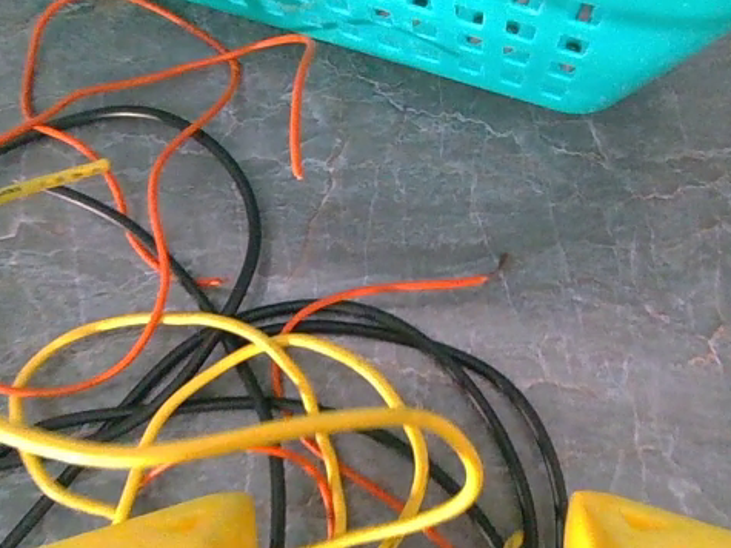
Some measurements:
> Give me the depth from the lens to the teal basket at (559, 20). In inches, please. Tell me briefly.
Roughly 4.3 in from the viewpoint.
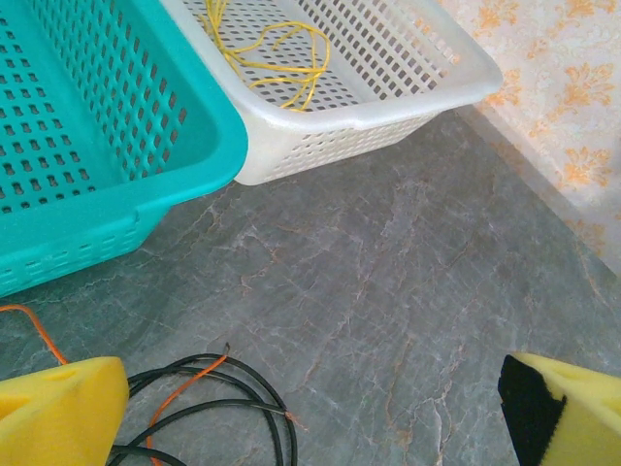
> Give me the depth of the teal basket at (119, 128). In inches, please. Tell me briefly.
Roughly 9.1 in from the viewpoint.
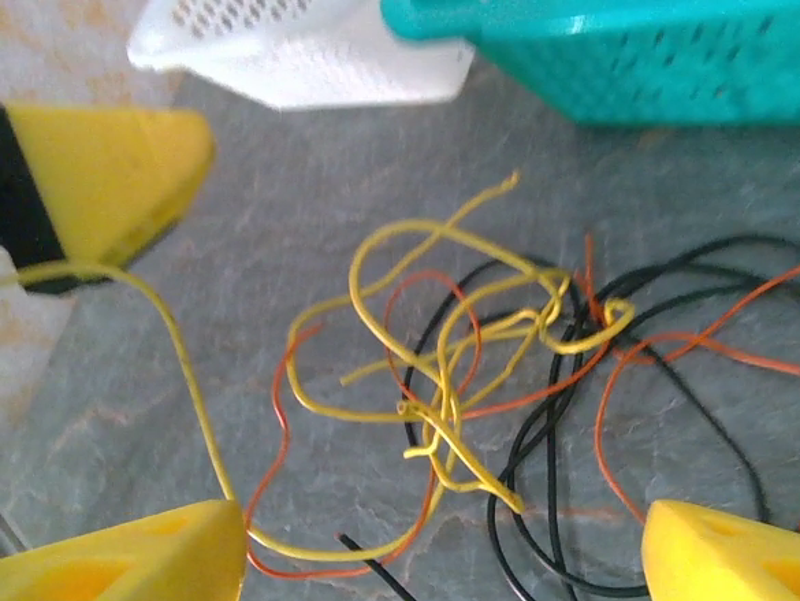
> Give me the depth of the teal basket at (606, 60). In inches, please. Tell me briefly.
Roughly 7.6 in from the viewpoint.
